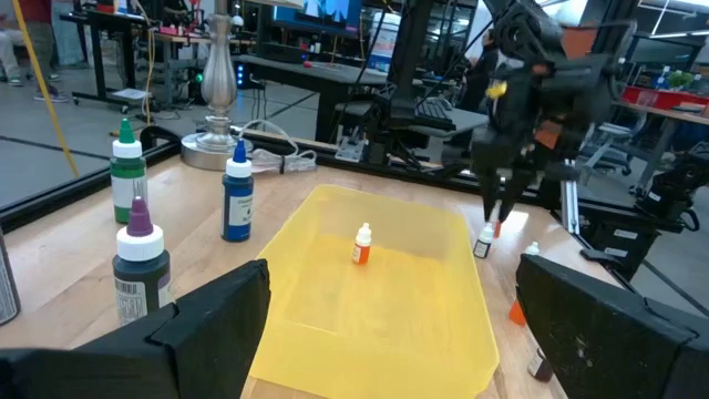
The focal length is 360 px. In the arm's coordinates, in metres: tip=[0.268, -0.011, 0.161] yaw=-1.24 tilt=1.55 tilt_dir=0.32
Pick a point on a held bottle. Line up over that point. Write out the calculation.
Held bottle: at (485, 241)
Going straight down, the gripper lands: below the image
Offset right in the image ≈ 0.193 m
Offset up in the image ≈ 0.345 m
Image right, in the arm's axes = (cos(yaw), sin(yaw)) = (cos(-1.24), sin(-1.24)) = (0.325, -0.946)
Image up, in the arm's axes = (-sin(yaw), cos(yaw)) = (0.946, 0.325)
Move = offset right * image right + offset up * image up = 0.193 * (0.325, -0.946) + 0.345 * (0.946, 0.325) = (0.389, -0.070) m
Goal = tip + move = (0.268, -0.011) + (0.389, -0.070) = (0.657, -0.081) m
Length of the move = sqrt(0.389^2 + (-0.070)^2) = 0.395 m
Lined up already (within 0.02 m)? 0.395 >= 0.02, so no
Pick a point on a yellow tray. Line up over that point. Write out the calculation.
Yellow tray: at (366, 289)
Going straight down, the gripper lands: below the image
Offset right in the image ≈ 0.029 m
Offset up in the image ≈ 0.229 m
Image right, in the arm's axes = (cos(yaw), sin(yaw)) = (cos(-1.24), sin(-1.24)) = (0.325, -0.946)
Image up, in the arm's axes = (-sin(yaw), cos(yaw)) = (0.946, 0.325)
Move = offset right * image right + offset up * image up = 0.029 * (0.325, -0.946) + 0.229 * (0.946, 0.325) = (0.226, 0.047) m
Goal = tip + move = (0.268, -0.011) + (0.226, 0.047) = (0.494, 0.036) m
Length of the move = sqrt(0.226^2 + 0.047^2) = 0.231 m
Lined up already (within 0.02 m)? 0.231 >= 0.02, so no
